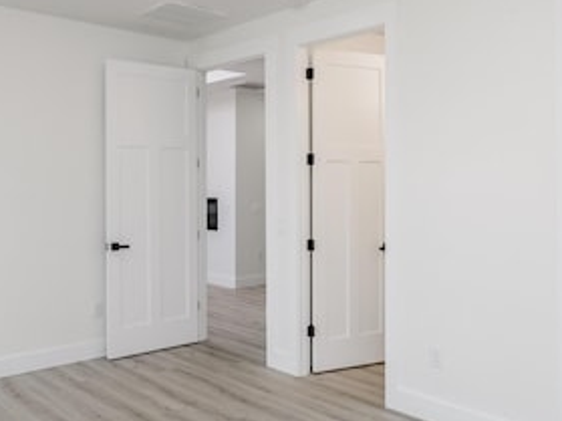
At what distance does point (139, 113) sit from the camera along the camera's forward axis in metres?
5.33

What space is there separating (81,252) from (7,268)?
0.63 m

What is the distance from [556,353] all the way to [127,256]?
10.7 feet

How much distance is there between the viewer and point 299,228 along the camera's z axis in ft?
15.6

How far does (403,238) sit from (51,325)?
108 inches

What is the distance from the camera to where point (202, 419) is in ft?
12.5

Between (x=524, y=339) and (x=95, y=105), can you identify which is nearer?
(x=524, y=339)

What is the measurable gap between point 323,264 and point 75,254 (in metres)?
1.95

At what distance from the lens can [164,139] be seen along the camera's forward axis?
5497mm

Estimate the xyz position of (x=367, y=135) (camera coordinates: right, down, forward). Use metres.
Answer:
(0.65, -0.57, 5.21)

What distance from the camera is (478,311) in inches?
146

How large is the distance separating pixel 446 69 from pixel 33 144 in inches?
116

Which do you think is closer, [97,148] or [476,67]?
[476,67]

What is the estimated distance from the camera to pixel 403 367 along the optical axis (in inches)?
160

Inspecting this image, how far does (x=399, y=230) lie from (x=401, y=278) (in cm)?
30

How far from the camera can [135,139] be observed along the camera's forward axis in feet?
17.4

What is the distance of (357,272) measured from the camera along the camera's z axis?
5.08 meters

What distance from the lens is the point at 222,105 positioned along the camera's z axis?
967cm

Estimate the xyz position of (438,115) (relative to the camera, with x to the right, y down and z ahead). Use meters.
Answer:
(0.89, -0.54, 3.93)

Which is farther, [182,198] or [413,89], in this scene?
[182,198]

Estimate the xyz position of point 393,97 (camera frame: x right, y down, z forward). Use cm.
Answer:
(68, -68, 416)
